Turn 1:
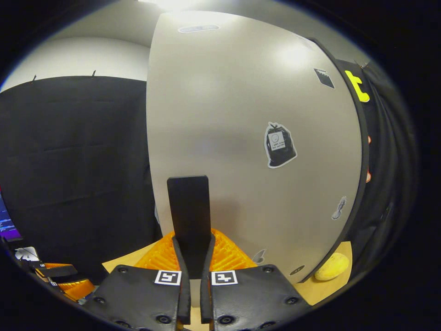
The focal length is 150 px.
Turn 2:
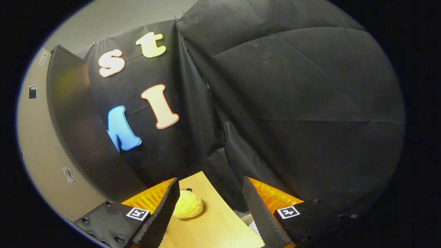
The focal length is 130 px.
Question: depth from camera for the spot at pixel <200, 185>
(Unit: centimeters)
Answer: Approx. 65.9 cm.

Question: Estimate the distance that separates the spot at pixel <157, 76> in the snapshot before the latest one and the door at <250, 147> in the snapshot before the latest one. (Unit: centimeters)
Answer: Approx. 14.0 cm.

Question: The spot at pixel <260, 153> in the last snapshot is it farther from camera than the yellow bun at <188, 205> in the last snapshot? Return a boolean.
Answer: True

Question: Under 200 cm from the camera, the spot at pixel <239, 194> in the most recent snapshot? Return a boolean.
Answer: True

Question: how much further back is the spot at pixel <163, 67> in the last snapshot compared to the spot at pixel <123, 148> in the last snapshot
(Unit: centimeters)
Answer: Approx. 15.5 cm.

